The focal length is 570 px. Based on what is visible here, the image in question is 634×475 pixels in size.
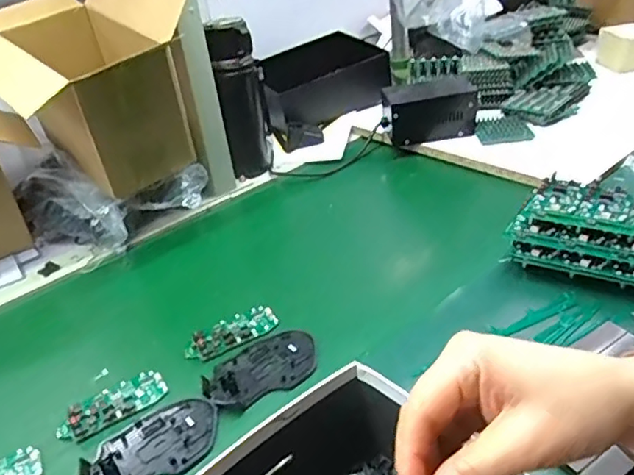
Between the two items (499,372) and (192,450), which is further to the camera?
(192,450)

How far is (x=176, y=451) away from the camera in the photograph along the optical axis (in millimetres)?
479

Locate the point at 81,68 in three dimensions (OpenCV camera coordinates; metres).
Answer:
(-0.351, -0.253, 0.853)

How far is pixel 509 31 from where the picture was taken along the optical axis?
41.32 inches

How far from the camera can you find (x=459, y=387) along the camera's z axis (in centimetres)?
26.3

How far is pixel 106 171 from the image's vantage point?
0.704m

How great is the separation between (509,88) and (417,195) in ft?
0.955

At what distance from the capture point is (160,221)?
0.818 meters

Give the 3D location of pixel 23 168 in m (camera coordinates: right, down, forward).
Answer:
(-0.429, -0.101, 0.838)

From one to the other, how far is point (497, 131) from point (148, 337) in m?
0.622

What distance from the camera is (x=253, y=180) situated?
2.961ft

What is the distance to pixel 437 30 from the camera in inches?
40.37

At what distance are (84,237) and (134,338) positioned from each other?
9.16 inches

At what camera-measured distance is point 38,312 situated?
67.9 centimetres

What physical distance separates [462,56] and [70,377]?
0.823 metres

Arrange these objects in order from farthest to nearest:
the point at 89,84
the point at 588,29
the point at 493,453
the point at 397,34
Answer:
the point at 588,29 → the point at 397,34 → the point at 89,84 → the point at 493,453

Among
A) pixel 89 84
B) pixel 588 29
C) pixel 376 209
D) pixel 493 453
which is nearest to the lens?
pixel 493 453

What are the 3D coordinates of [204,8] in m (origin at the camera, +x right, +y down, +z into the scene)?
(-0.208, -0.424, 1.059)

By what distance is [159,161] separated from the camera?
73.8 centimetres

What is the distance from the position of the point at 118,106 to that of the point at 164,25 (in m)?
0.115

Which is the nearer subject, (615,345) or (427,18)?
(615,345)

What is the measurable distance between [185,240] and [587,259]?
52.1cm
